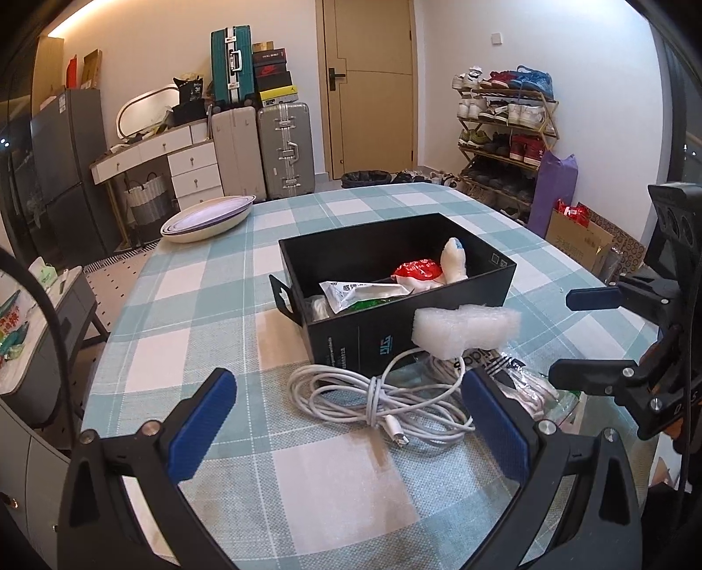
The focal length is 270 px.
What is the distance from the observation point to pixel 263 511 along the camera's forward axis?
0.12 m

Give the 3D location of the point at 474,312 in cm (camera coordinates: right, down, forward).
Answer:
(8.4, 1.4, 16.6)

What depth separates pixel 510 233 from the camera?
41.3 cm

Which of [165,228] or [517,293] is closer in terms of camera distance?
[517,293]

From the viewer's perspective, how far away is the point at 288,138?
5.055 feet

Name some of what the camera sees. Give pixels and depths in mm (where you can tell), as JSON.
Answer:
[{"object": "checked bench", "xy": [189, 303], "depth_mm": 286}, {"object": "red-and-white pouch", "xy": [417, 270], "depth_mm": 273}, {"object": "coiled white cable", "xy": [382, 399]}, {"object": "black box", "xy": [397, 303], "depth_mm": 163}, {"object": "white printed packet", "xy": [360, 292], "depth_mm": 232}]

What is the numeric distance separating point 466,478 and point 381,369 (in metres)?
0.11

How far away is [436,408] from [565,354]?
0.16 meters

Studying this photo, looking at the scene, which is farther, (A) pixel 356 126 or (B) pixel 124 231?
(A) pixel 356 126

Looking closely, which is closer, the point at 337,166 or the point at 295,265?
the point at 295,265

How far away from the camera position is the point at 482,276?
18.3 centimetres

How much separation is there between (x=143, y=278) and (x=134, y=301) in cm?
6.1

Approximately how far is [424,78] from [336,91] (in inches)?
34.28

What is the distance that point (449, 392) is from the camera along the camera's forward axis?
141 millimetres

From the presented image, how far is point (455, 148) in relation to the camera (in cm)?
191.6

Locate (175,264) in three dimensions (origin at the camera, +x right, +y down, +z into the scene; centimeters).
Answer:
(-28.0, -4.4, 36.7)

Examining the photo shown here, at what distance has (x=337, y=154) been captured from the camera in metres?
2.19

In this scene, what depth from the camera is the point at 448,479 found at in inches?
5.25
